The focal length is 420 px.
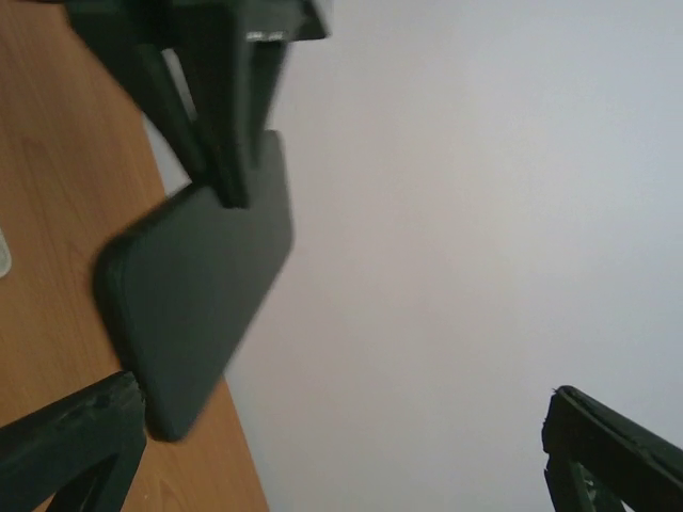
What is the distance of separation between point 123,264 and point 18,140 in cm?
32.2

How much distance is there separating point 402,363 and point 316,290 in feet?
0.50

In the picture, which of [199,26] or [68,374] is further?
[68,374]

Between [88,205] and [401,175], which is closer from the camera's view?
[88,205]

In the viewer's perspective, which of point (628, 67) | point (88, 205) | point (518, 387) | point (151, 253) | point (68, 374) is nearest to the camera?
point (151, 253)

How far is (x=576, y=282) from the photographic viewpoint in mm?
528

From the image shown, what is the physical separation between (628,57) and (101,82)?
603 mm

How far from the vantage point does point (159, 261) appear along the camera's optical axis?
11.7cm

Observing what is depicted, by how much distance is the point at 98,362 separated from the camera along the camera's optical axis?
0.36 m

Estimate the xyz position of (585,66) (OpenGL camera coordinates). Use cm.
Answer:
(28.7, 22.0, -48.5)

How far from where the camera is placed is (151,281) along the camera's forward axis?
0.11m

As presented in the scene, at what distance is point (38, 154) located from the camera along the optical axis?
0.35 meters

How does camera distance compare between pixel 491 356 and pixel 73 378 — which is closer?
pixel 73 378

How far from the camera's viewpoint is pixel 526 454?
1.880ft

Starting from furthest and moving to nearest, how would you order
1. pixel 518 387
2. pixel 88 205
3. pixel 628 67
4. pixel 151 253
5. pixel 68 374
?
pixel 518 387
pixel 628 67
pixel 88 205
pixel 68 374
pixel 151 253

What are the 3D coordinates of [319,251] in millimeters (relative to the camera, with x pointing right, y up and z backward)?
(-28, 4, -549)

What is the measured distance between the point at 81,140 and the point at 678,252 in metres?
0.69

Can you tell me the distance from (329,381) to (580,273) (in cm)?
35.8

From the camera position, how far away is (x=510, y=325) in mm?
545

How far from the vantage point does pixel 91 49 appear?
0.408 ft

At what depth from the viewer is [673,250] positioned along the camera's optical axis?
51.1 cm

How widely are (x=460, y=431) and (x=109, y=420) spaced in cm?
57.9

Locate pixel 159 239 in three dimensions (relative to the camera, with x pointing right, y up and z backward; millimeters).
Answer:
(-51, 4, -118)
